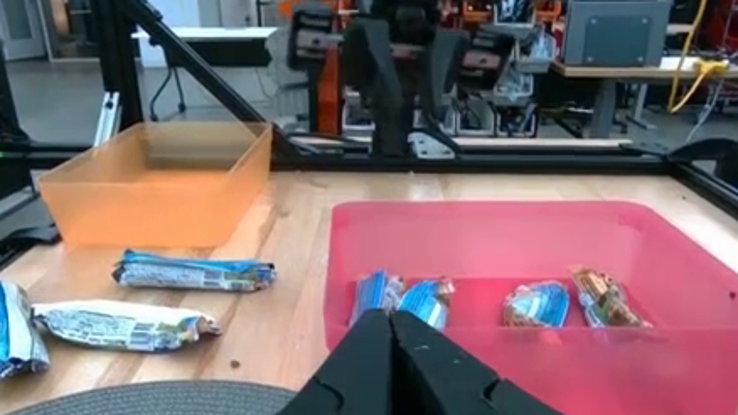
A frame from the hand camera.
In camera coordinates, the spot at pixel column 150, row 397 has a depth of 317 mm.
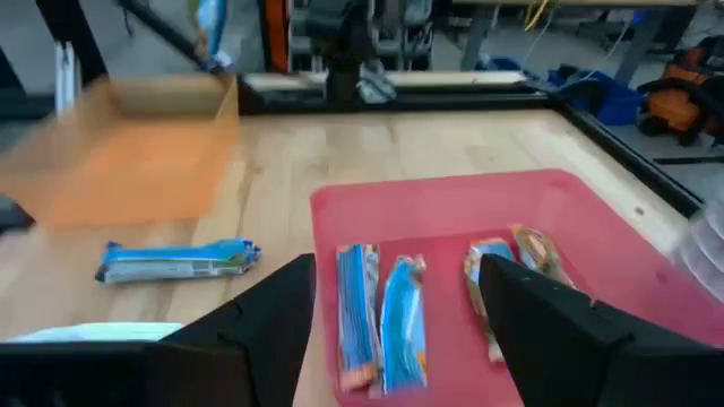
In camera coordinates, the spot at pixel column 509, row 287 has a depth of 89 mm.
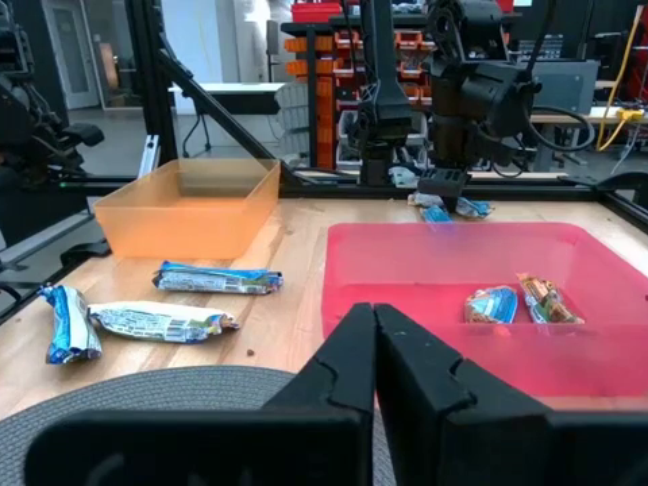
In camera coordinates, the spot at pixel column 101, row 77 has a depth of 4545 mm.
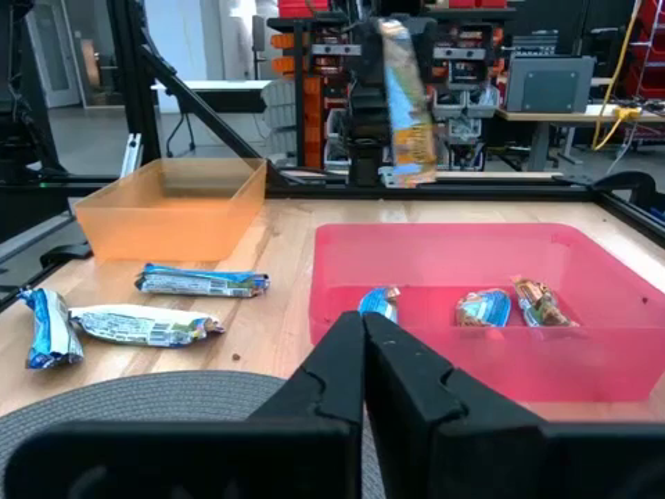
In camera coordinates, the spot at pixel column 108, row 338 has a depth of 372 mm.
